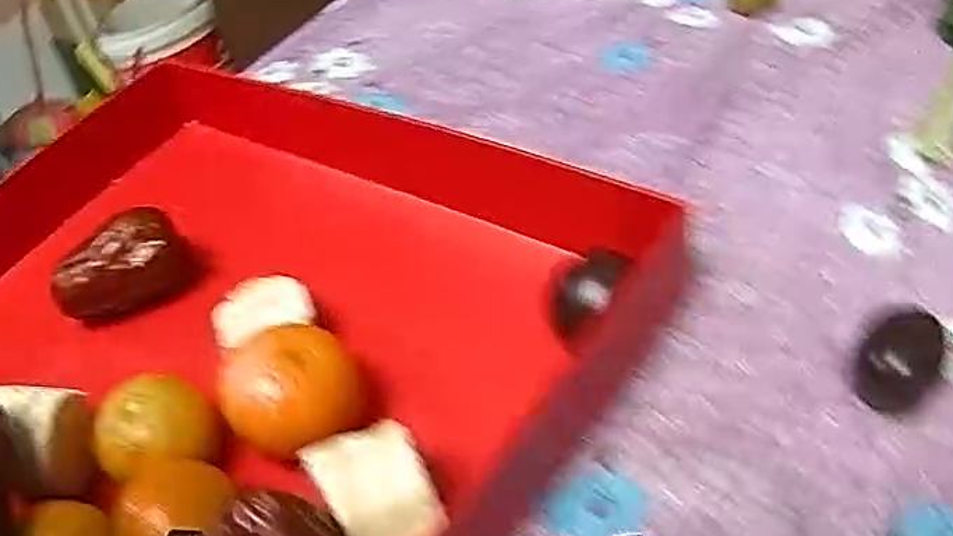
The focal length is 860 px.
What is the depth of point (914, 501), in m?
0.177
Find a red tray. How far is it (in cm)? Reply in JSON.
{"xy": [426, 243], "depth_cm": 27.9}
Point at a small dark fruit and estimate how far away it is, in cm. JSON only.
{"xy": [589, 281], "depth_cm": 22.1}
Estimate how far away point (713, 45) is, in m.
0.332
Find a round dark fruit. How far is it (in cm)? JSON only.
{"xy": [906, 351], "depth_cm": 18.6}
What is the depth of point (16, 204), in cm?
31.4
